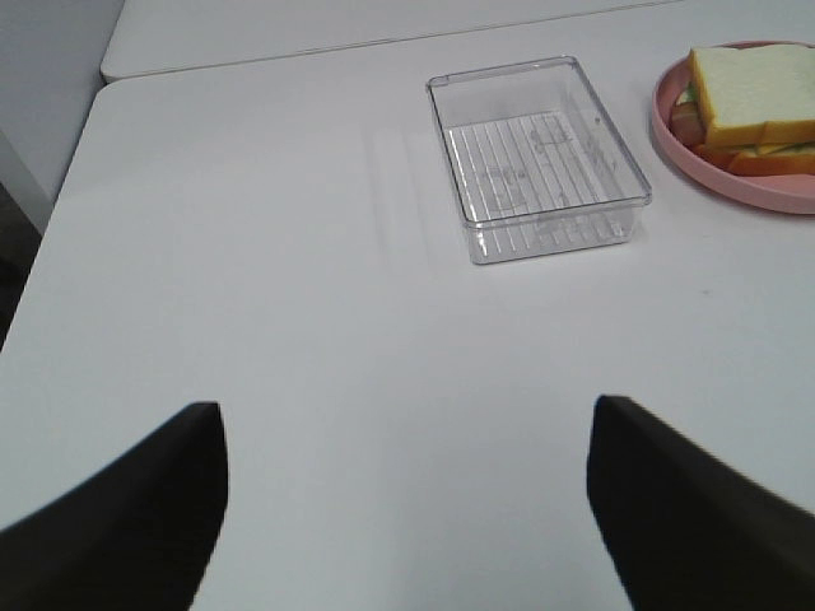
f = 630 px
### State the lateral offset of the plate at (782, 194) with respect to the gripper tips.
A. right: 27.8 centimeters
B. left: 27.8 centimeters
A. right: 27.8 centimeters

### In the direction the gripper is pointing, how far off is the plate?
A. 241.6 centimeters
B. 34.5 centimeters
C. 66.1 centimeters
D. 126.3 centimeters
B. 34.5 centimeters

